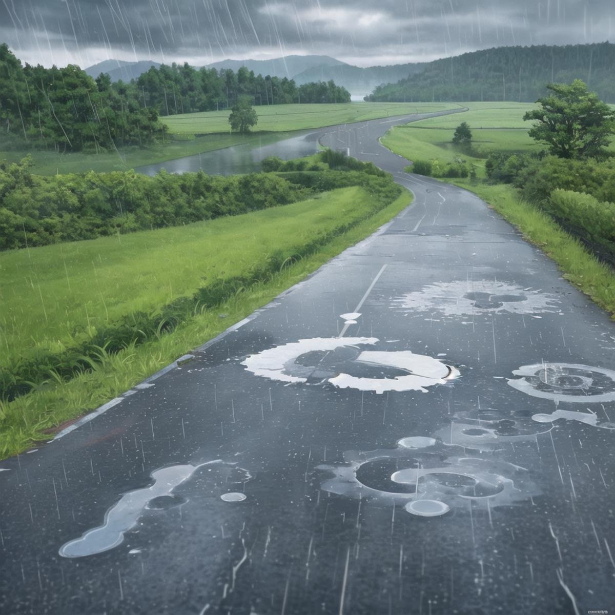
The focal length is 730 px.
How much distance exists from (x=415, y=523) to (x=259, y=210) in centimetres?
3903

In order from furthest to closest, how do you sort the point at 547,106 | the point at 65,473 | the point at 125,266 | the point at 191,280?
the point at 547,106
the point at 125,266
the point at 191,280
the point at 65,473

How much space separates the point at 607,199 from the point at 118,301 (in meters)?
20.7

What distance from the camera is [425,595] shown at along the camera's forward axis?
409cm

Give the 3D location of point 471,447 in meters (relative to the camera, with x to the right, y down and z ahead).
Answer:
(1.46, 1.25, 6.49)

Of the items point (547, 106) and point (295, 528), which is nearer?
point (295, 528)

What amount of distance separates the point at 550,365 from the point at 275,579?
600 cm

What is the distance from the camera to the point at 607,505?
5.21 metres

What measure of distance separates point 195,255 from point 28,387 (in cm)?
1270

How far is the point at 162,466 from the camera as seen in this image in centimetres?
618

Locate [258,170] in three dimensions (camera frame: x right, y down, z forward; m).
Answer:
(-3.51, -9.68, 51.59)

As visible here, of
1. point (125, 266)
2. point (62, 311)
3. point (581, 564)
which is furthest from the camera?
point (125, 266)

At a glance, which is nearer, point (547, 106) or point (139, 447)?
point (139, 447)

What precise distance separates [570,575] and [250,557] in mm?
1917

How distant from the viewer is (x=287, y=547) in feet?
15.3

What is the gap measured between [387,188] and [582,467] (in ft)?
164

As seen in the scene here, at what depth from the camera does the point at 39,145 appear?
42.3m

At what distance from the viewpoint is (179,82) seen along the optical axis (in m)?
76.7

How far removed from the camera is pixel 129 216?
34062 millimetres

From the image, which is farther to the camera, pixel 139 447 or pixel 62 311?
pixel 62 311

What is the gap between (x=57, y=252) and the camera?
81.0ft

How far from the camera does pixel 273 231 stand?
96.0 feet

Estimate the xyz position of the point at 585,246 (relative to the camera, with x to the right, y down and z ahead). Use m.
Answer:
(8.05, -1.76, 21.08)
